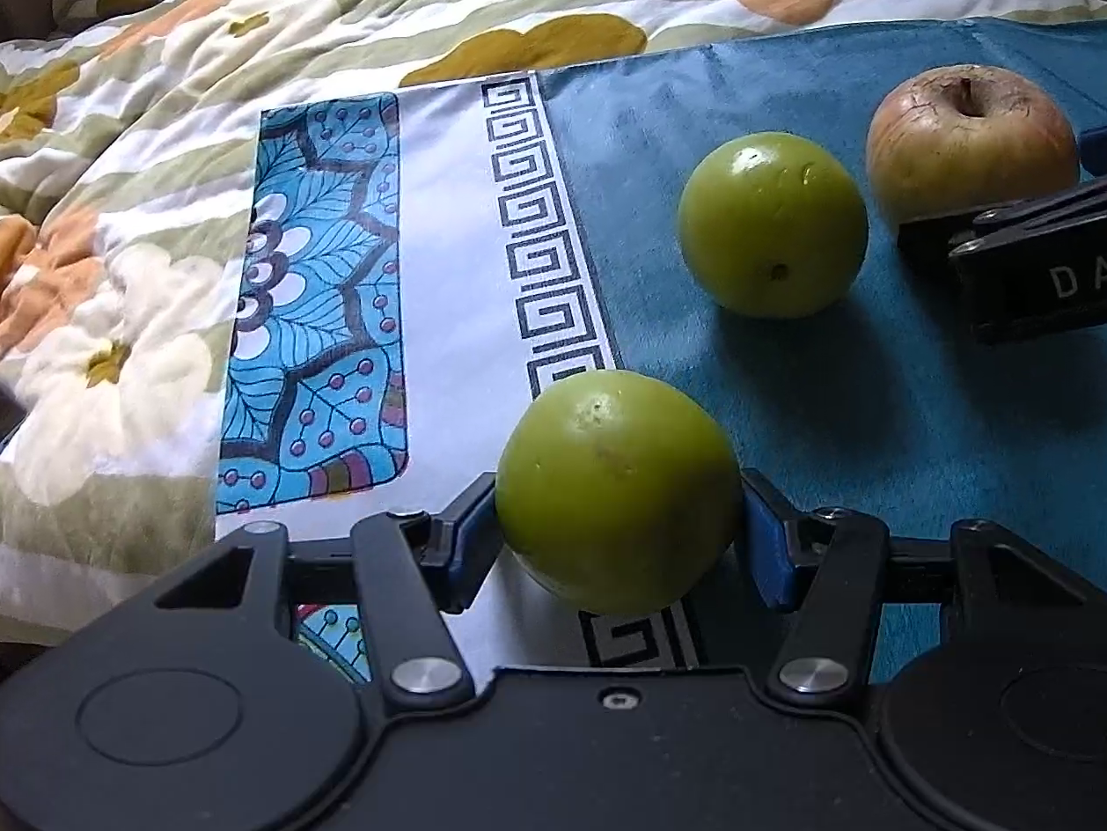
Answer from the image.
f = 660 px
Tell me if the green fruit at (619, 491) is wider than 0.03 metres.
Yes

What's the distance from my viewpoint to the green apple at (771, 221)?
0.168 metres

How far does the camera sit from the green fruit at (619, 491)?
0.115 metres

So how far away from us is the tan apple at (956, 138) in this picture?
0.167 metres

